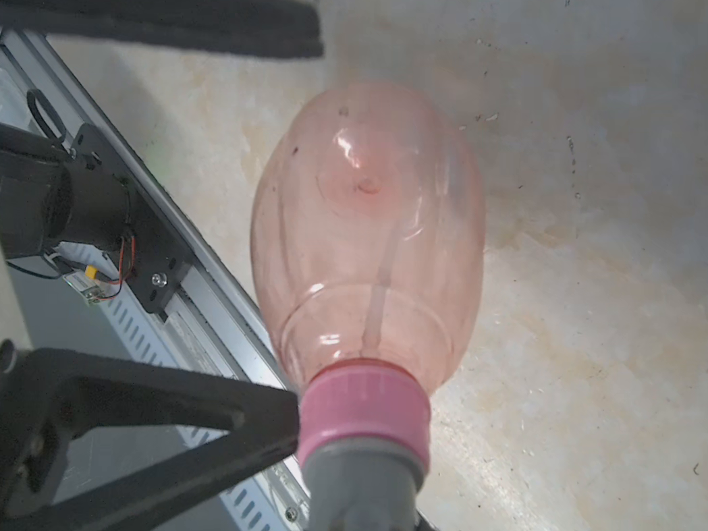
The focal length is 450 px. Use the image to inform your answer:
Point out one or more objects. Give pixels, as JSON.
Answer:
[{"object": "pink translucent spray bottle", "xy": [368, 221]}]

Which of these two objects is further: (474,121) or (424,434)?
(474,121)

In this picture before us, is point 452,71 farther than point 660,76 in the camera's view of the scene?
Yes

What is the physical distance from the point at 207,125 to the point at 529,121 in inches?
10.18

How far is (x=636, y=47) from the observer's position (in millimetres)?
246

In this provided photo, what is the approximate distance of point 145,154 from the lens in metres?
0.422

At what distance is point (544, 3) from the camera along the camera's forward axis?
0.269 m

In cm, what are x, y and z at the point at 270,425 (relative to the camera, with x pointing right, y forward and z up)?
(-1.9, 10.5, -3.5)

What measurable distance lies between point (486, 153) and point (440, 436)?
169 mm

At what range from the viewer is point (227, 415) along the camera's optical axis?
10.9 centimetres

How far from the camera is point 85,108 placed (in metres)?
0.463

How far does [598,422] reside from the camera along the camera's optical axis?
24.6 cm

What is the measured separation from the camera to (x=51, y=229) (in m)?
0.355

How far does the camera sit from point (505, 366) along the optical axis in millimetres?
270

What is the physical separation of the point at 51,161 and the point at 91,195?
0.113ft

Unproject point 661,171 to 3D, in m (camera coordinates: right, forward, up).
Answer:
(0.162, 0.238, 0.046)

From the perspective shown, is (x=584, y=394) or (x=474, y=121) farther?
(x=474, y=121)

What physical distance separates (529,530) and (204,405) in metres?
0.235
